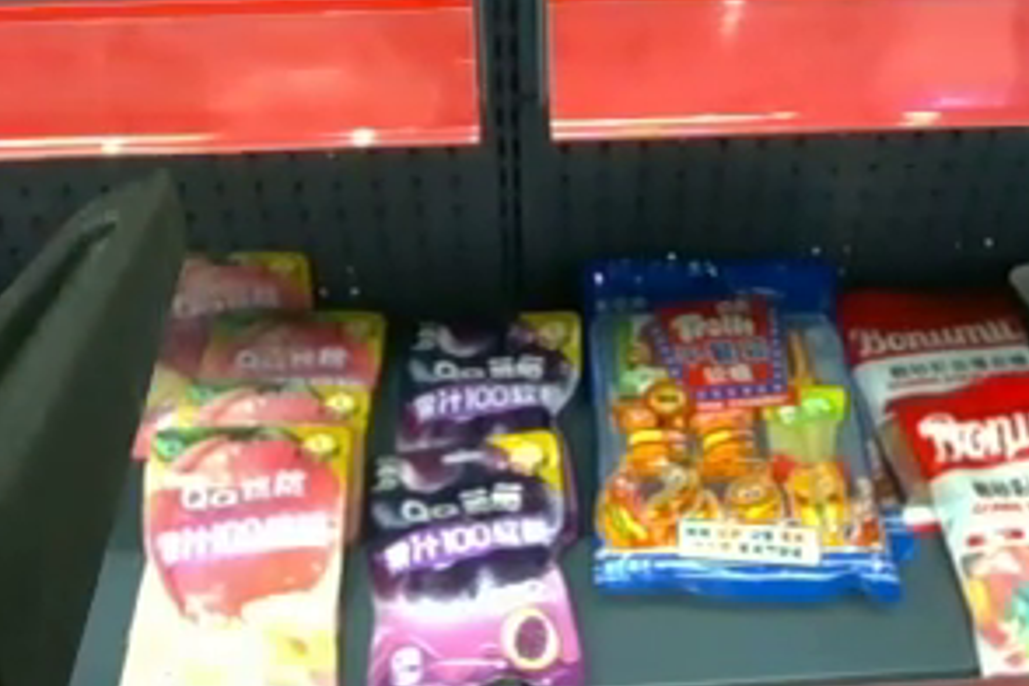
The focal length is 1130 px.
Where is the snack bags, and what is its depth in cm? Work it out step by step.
Location: (477, 537)
Opposite edges: (369, 512), (575, 512)
Size in the image = 575 − 369 = 206 px
Actual size ≈ 11.8 cm
Depth = focal length × actual size ÷ size in the image = 1130 × 11.8 ÷ 206 = 64.7 cm
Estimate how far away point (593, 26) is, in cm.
28.8
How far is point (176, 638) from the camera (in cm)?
59.0
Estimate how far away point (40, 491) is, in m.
0.090
